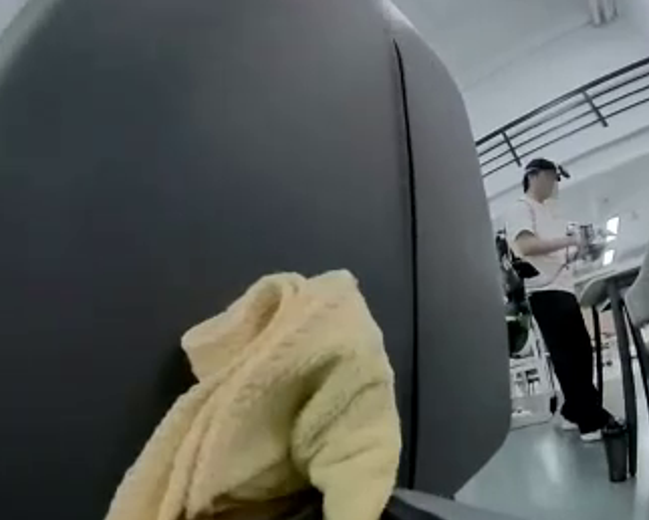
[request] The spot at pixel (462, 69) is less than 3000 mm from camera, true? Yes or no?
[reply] no
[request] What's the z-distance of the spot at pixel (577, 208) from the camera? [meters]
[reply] It's about 3.952 m away.
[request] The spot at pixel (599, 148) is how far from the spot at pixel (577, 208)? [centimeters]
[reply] The distance is about 121.7 cm.
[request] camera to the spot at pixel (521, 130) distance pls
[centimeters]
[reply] That's 416.3 cm.
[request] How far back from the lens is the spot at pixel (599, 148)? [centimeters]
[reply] Approximately 302.8 cm.
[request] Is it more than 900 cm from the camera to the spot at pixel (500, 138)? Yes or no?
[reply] no
